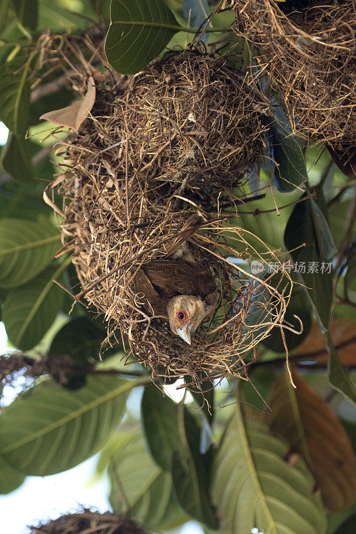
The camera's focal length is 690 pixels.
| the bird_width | 2.1 in. |
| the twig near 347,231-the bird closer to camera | The bird. |
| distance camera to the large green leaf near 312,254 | 20.0 in. |
